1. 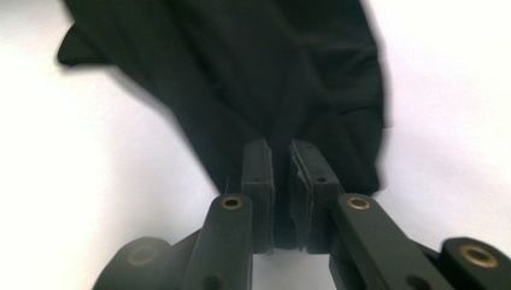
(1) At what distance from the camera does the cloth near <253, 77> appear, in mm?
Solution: 142mm
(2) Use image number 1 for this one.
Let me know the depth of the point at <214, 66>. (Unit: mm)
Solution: 150mm
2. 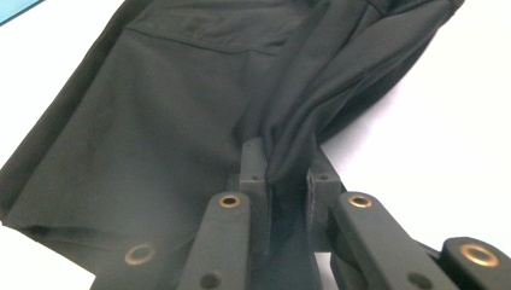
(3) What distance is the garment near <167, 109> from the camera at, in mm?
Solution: 172mm
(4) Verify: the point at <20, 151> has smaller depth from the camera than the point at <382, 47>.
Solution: No
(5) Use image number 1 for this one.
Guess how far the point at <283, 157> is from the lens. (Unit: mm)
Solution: 111mm
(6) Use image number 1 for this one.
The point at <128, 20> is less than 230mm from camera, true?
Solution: Yes
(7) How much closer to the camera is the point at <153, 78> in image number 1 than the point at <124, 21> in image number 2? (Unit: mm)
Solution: 57mm
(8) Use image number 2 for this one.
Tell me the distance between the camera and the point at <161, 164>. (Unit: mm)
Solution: 156mm
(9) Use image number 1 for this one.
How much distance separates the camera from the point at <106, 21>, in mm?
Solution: 170mm
